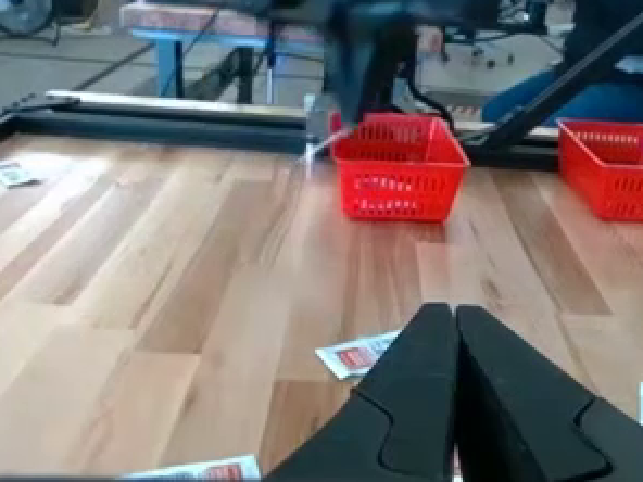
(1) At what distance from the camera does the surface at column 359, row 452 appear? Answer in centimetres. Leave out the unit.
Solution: 6.2
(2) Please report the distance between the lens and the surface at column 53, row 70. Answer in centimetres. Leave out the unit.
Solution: 385.0
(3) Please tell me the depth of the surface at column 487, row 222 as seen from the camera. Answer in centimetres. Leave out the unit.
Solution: 61.7
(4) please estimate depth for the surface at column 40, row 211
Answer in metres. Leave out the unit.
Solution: 0.606
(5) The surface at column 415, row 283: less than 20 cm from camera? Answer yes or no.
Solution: no
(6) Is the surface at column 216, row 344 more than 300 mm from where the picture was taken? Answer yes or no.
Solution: yes
